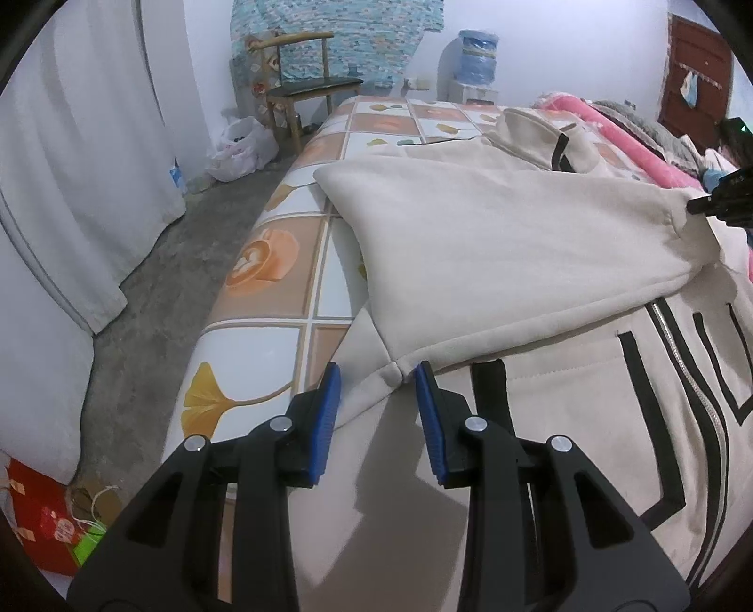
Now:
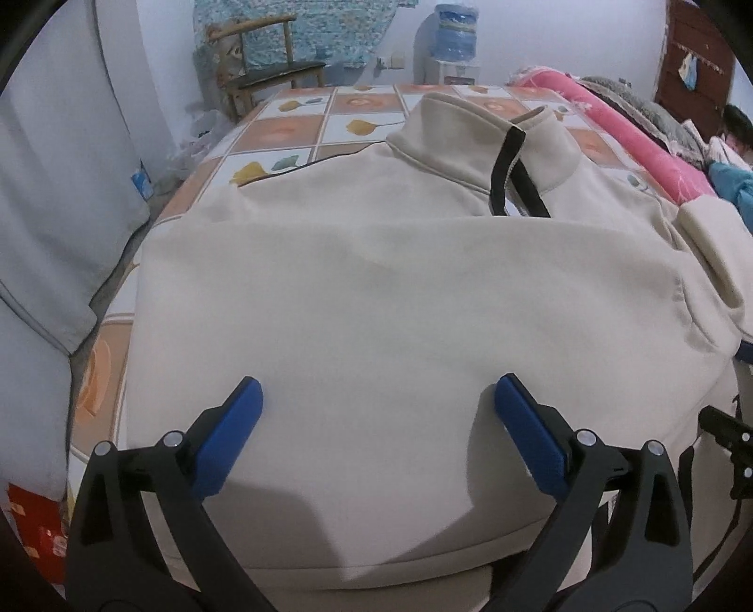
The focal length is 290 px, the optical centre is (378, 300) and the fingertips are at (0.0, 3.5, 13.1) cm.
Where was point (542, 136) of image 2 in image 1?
[577, 141]
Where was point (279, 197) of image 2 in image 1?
[425, 156]
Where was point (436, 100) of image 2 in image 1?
[514, 113]
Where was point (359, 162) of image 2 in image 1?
[472, 145]
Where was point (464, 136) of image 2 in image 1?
[534, 136]
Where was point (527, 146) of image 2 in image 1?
[569, 147]
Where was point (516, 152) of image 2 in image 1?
[563, 150]
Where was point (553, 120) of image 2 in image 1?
[582, 132]
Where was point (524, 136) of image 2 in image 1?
[567, 140]
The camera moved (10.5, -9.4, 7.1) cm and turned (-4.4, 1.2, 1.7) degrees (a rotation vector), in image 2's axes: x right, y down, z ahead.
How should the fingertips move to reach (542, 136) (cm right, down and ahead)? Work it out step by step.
Match in image 1: (577, 141)
Lens distortion: too large to triangulate
Estimated depth ≈ 17.2 cm
Right of the camera ≈ 12.8 cm
Down from the camera ≈ -12.8 cm
From the fingertips = (right, down, depth) − fingertips = (12.8, -12.8, 17.2) − (0.0, 3.5, 13.1) = (12.8, -16.3, 4.1) cm
Between the fingers? no
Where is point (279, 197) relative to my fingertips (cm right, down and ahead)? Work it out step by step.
Match in image 1: (425, 156)
Lens distortion: too large to triangulate
Estimated depth ≈ 18.0 cm
Right of the camera ≈ -6.7 cm
Down from the camera ≈ -6.9 cm
From the fingertips = (right, down, depth) − fingertips = (-6.7, -6.9, 18.0) − (0.0, 3.5, 13.1) = (-6.7, -10.4, 4.9) cm
Between the fingers? no
